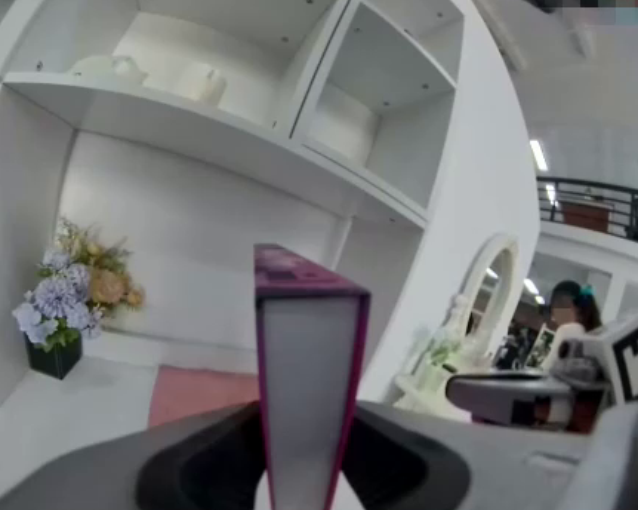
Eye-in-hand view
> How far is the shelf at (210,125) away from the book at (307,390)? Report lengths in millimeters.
297mm.
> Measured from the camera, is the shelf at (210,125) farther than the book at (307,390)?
Yes.
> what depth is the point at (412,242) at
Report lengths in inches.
16.7in.
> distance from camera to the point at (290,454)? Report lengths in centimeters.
6.8cm.
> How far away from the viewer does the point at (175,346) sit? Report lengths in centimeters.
42.9cm.
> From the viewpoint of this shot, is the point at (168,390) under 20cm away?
No.
